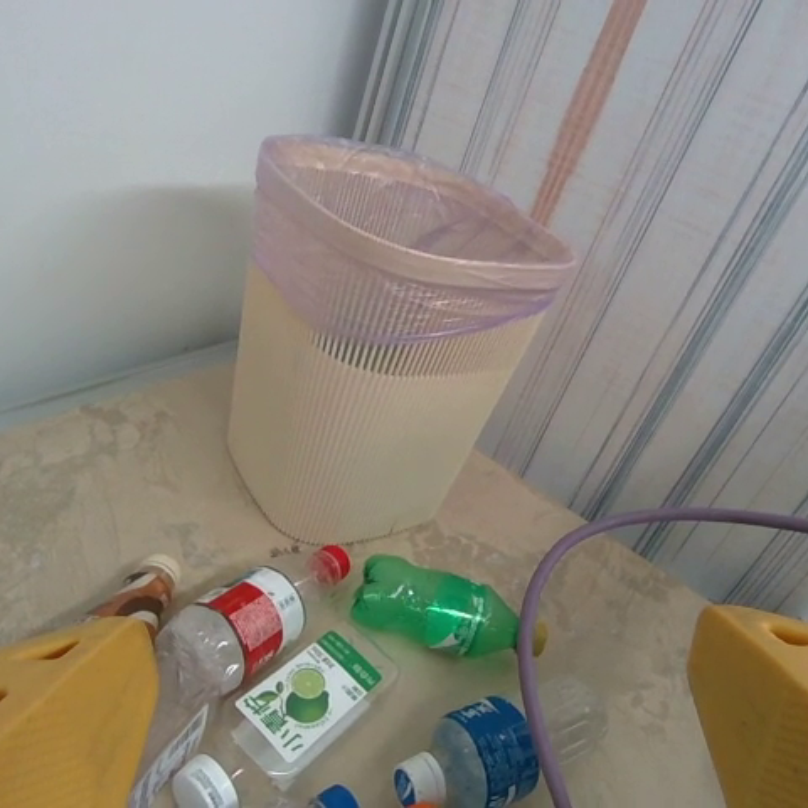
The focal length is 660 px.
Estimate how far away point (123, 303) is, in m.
0.767
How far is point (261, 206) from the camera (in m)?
0.522
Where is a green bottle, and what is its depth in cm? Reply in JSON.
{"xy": [457, 615], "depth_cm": 51.8}
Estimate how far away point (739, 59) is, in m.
0.629
